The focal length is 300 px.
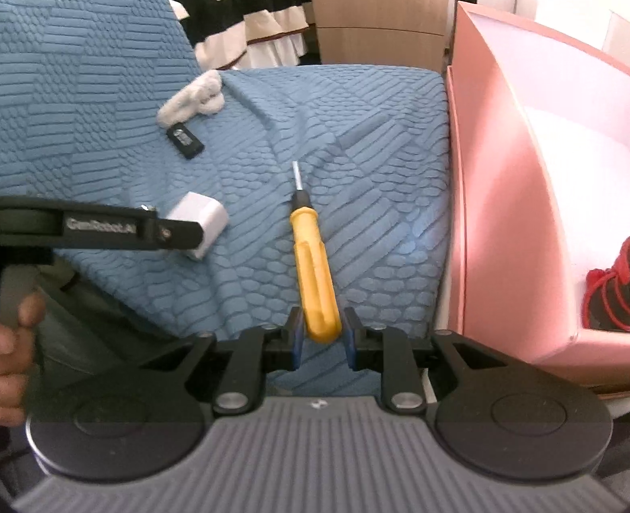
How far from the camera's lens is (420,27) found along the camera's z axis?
65.6 cm

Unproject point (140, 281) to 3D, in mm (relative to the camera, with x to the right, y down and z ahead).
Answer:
(-152, 23, 226)

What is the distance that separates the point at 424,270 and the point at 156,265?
212 mm

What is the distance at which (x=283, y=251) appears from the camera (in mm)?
215

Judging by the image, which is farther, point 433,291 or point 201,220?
point 201,220

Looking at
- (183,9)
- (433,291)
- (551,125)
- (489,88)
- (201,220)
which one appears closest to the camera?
(489,88)

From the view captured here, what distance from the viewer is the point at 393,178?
0.232 meters

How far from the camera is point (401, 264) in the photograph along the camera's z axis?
0.195m

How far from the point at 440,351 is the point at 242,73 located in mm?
450

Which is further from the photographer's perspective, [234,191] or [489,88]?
[234,191]

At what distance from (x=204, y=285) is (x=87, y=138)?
0.250 metres

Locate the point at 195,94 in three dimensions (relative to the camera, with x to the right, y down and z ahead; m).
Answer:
(-0.150, -0.200, 0.309)

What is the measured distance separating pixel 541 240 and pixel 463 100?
194 millimetres

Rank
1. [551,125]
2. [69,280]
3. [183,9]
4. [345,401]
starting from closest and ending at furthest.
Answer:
[345,401]
[551,125]
[69,280]
[183,9]

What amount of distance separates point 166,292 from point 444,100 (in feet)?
1.088

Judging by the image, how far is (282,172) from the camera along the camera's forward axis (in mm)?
257

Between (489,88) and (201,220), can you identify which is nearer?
(489,88)

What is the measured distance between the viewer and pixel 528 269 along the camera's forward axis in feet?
0.256

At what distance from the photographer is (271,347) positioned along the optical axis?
0.303 feet

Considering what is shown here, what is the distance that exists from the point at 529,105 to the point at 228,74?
431 mm

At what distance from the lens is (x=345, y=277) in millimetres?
196

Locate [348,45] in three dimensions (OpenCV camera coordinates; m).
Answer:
(0.105, -0.682, 0.788)

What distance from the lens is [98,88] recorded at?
0.249 meters
